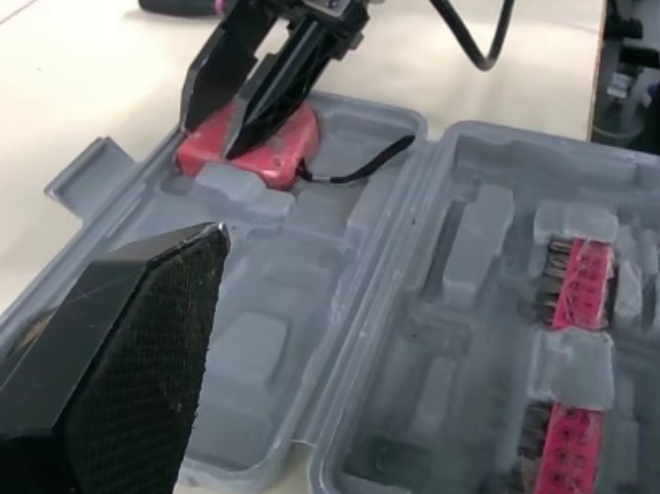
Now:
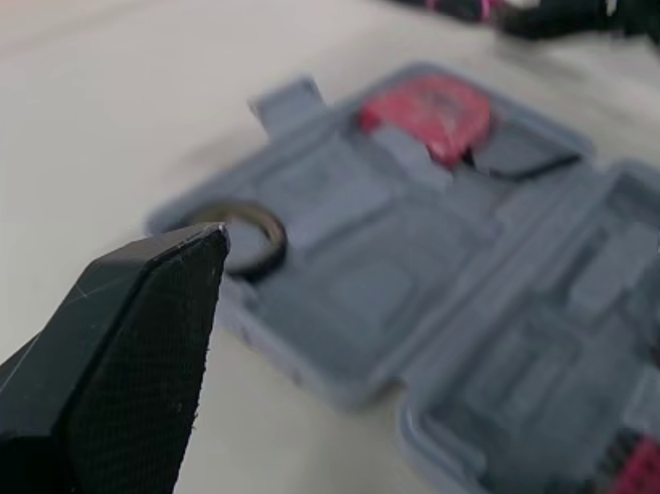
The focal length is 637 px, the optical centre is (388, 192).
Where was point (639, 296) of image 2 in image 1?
[507, 259]
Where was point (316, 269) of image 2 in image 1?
hidden
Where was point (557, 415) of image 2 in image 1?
[467, 412]
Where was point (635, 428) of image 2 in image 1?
[541, 398]
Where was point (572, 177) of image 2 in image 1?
[412, 158]
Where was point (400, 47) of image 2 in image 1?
hidden
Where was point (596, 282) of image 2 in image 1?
[465, 260]
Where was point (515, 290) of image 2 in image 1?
[390, 299]
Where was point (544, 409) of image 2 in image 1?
[454, 411]
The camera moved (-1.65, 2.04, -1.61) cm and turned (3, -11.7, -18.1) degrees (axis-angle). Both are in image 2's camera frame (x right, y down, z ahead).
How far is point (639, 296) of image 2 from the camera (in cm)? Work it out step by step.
In image 1: (507, 259)
Lens distortion: small
Corrected for the turn = (507, 259) rotated by (-3, 11.7, 18.1) degrees = (614, 355)
Parallax in y = 355 - 296 = 59 px
Pixels from centre = 355 - 192 = 163 px
Depth = (focal length × move down - pixels from centre × move ahead) / parallax = (637 × 2.04 - 163 × (-1.61)) / 59 = (1299.48 - (-262.43)) / 59 = 1561.91 / 59 = 26.5 cm
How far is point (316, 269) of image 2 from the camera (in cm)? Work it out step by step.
In image 1: hidden, so can't triangulate
Estimated depth ≈ 26.3 cm
